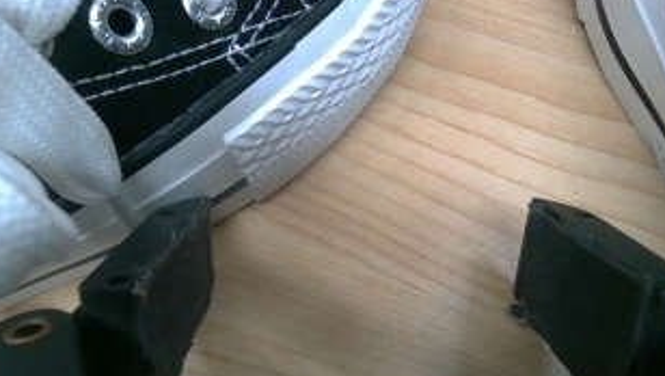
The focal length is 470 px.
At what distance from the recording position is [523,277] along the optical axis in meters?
0.09

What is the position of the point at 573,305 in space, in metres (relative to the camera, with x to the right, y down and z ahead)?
(0.039, 0.019, 0.077)

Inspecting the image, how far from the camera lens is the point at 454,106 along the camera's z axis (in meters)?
0.14

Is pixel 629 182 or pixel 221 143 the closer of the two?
pixel 221 143

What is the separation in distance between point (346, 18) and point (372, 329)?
69mm

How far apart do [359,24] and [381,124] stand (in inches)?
1.21

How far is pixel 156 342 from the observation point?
0.06m

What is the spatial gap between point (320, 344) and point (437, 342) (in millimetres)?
25

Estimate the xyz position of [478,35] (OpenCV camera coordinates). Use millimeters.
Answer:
(45, -47, 150)

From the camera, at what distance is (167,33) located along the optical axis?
0.282 ft

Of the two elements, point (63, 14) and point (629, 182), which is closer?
point (63, 14)

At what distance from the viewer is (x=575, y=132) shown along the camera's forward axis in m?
0.13

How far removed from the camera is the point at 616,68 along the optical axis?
0.438 feet

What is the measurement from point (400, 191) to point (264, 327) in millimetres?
47

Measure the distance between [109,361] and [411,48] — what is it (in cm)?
12.1

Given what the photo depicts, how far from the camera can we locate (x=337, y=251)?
0.11 metres

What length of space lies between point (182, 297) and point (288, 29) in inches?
2.32

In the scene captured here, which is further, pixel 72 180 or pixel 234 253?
pixel 234 253

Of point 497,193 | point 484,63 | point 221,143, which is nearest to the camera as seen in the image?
point 221,143

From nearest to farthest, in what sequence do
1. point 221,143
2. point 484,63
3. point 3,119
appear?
point 3,119 → point 221,143 → point 484,63

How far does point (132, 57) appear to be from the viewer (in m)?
0.08

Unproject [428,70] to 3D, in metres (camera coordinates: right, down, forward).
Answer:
(0.028, -0.035, 0.142)

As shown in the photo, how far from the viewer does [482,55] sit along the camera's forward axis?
145mm
